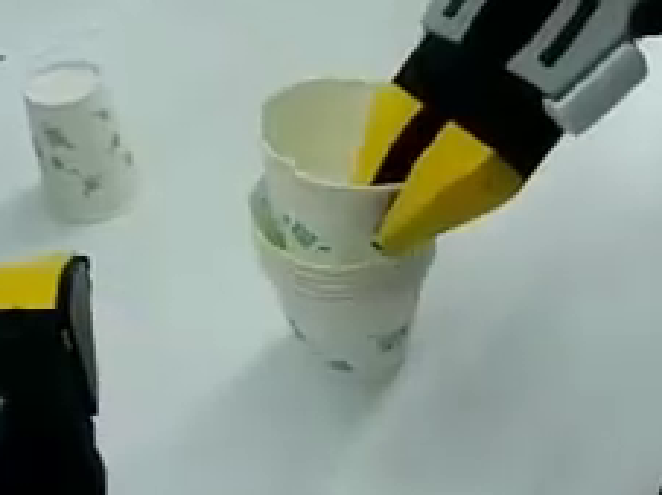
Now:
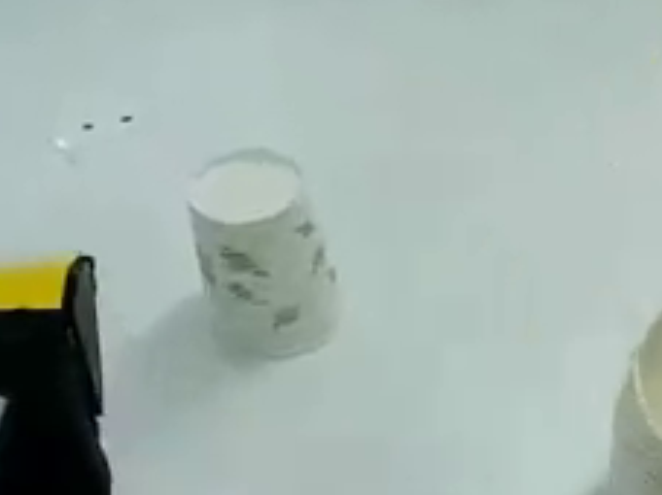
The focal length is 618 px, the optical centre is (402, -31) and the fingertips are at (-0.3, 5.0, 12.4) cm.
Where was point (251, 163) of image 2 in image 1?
[72, 69]
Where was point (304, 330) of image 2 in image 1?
[106, 198]
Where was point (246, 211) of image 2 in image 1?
[59, 97]
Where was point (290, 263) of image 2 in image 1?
[91, 140]
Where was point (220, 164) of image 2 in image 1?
[51, 70]
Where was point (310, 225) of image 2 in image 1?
[106, 113]
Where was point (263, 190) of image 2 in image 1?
[75, 85]
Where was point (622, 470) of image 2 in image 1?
[281, 285]
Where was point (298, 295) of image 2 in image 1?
[99, 167]
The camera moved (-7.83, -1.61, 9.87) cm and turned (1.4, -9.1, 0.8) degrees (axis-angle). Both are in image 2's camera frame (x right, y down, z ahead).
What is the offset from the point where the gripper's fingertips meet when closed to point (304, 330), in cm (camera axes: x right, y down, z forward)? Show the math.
Same point in image 1: (106, 198)
Lens distortion: too large to triangulate
Depth by eye ≈ 25.0 cm
Right of the camera ≈ -4.5 cm
Down from the camera ≈ 16.8 cm
From the fingertips = (right, down, depth) − fingertips = (-4.5, 16.8, 25.0) − (-0.3, 5.0, 12.4) = (-4.2, 11.8, 12.6) cm
Between the fingers? no
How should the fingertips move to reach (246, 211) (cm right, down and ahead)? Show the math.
Same point in image 1: (59, 97)
Lens distortion: large, but it mostly cancels out here
Corrected for the turn = (59, 97) rotated by (-1.4, 9.1, -0.8) degrees = (178, 107)
Parallax in y = 107 − 211 = -104 px
Pixels from centre = 107 − (-31) = 138 px
Depth = (focal length × move down − pixels from centre × move ahead) / parallax = (618 × (-1.61) − 138 × 9.87) / (-104) = (-994.98 − 1362.06) / (-104) = -2357.04 / (-104) = 22.7 cm
Right of the camera ≈ -6.2 cm
Down from the camera ≈ 9.6 cm
From the fingertips = (right, down, depth) − fingertips = (-6.2, 9.6, 22.7) − (-0.3, 5.0, 12.4) = (-5.9, 4.6, 10.3) cm
Between the fingers? no
